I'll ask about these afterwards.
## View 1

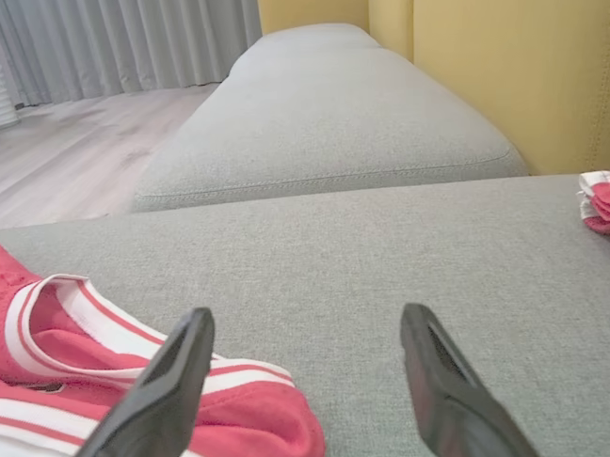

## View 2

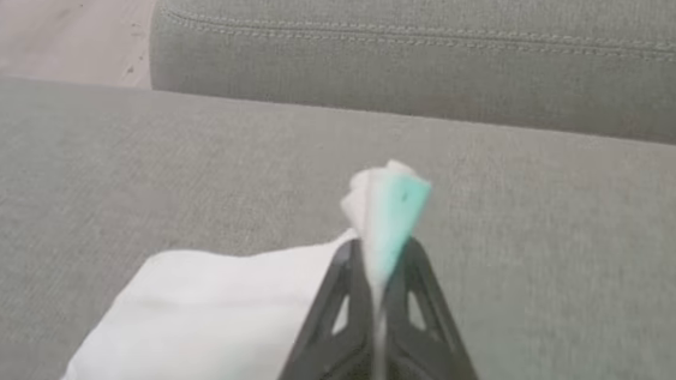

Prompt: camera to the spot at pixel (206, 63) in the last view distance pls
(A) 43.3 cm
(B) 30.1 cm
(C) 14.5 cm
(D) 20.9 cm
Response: A

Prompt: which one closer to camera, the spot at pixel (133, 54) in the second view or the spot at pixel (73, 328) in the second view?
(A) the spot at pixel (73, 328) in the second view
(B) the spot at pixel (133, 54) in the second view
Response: A

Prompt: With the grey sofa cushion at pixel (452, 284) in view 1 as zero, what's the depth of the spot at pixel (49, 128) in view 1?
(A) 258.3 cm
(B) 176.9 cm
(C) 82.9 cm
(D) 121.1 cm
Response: A

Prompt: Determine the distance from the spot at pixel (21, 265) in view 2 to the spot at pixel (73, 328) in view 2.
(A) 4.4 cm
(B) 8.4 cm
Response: A

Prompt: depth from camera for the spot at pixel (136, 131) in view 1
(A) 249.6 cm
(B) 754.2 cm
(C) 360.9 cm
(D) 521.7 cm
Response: A

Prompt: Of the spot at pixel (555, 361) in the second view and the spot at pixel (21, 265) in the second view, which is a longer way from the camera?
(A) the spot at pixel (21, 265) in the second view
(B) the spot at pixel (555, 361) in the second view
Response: A

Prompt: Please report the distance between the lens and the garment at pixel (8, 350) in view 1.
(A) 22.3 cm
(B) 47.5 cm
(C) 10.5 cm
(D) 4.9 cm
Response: A

